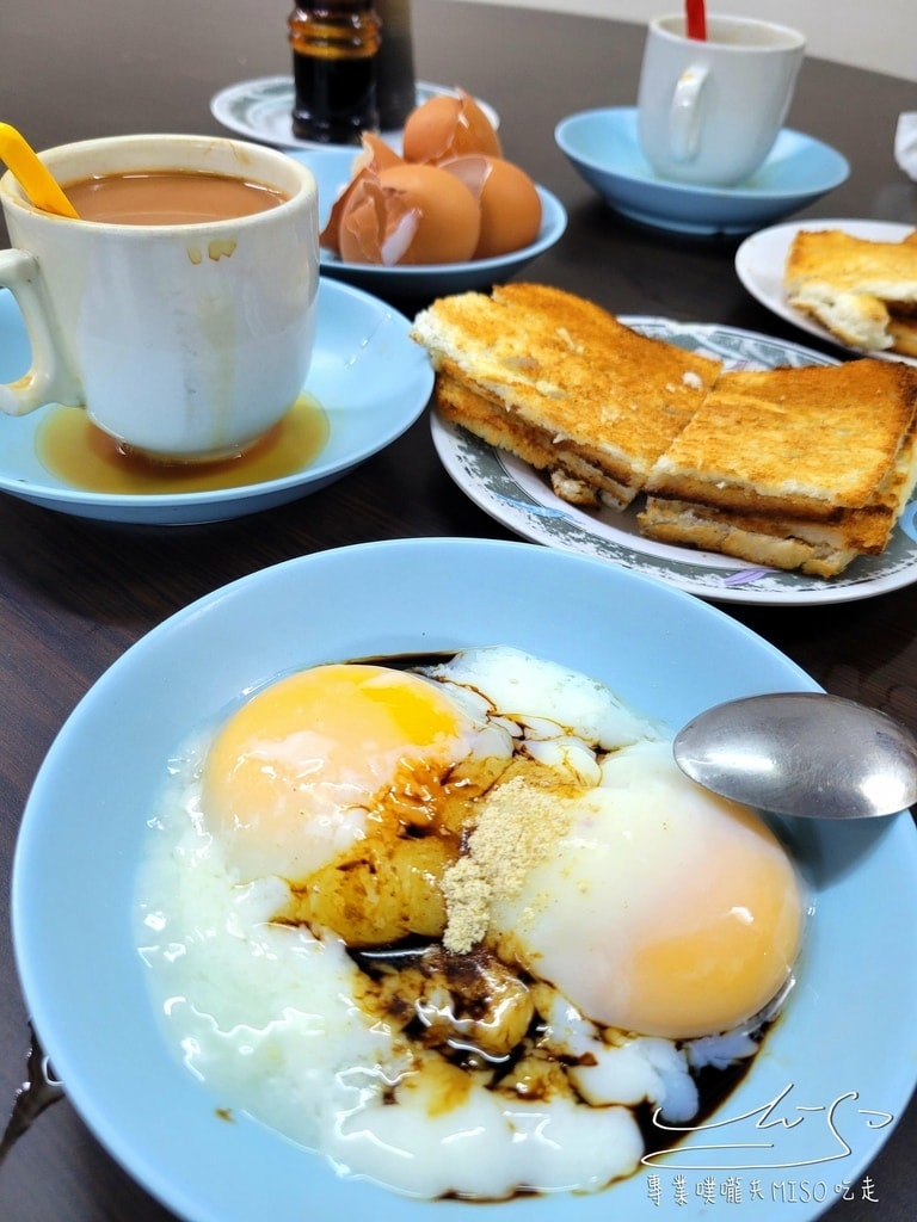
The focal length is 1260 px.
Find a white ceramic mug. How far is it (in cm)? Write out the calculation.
Location: (714, 97)
Edges: (659, 173), (768, 20)
Apparent span = √((768 − 659)² + (173 − 20)²) = 188 px
Actual span ≈ 9.2 cm
Depth = focal length × actual span ÷ apparent span = 1260 × 9.2 ÷ 188 = 61.7 cm
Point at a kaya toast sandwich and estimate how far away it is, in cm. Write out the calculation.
Location: (561, 387)
Edges: (414, 322), (676, 436)
Apparent span = √((676 − 414)² + (436 − 322)²) = 286 px
Actual span ≈ 10.6 cm
Depth = focal length × actual span ÷ apparent span = 1260 × 10.6 ÷ 286 = 46.7 cm
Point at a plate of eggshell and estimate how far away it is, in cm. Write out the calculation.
Location: (430, 205)
Edges: (320, 208), (562, 205)
Apparent span = √((562 − 320)² + (208 − 205)²) = 242 px
Actual span ≈ 10.4 cm
Depth = focal length × actual span ÷ apparent span = 1260 × 10.4 ÷ 242 = 54.1 cm
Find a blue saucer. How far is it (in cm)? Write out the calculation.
Location: (691, 202)
Edges: (561, 150), (837, 185)
Apparent span = √((837 − 561)² + (185 − 150)²) = 278 px
Actual span ≈ 14.2 cm
Depth = focal length × actual span ÷ apparent span = 1260 × 14.2 ÷ 278 = 64.4 cm
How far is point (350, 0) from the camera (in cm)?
61.6
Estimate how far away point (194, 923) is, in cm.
32.1
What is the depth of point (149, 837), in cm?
33.0
